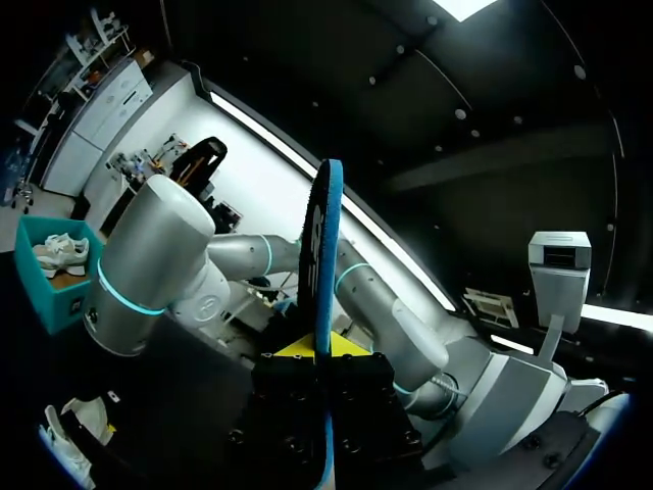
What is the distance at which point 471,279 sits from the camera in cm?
362.9

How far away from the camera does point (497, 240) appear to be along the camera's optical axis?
2386mm

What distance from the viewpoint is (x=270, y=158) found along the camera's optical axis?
2984 millimetres

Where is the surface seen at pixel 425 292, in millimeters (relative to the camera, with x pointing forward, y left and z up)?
(3983, -2043, -851)

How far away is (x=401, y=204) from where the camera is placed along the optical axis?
3.330 m

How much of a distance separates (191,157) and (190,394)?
90.85 inches

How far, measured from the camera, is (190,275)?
0.196 metres

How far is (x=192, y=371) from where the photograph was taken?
0.552 m

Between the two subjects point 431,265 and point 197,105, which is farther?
point 431,265

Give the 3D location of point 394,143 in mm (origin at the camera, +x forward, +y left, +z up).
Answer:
(2461, -900, 1391)

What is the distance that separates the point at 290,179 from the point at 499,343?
495.0 cm

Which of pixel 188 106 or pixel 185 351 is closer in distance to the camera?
pixel 185 351

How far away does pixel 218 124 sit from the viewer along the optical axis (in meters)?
2.669

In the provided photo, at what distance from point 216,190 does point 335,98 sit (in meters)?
2.062

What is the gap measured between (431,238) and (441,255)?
1.384 ft

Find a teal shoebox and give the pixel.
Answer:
(46, 295)

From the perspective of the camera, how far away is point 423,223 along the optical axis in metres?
3.469
